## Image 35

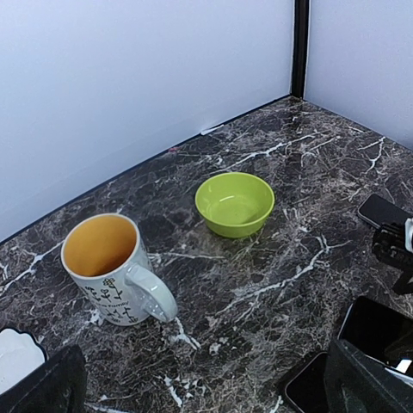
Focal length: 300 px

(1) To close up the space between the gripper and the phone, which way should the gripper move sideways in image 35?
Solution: right
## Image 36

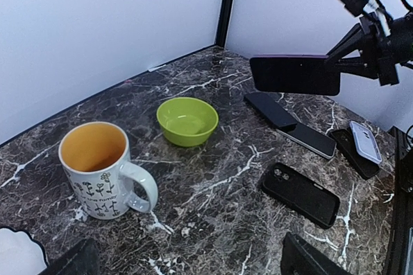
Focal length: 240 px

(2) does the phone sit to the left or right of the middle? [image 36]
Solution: right
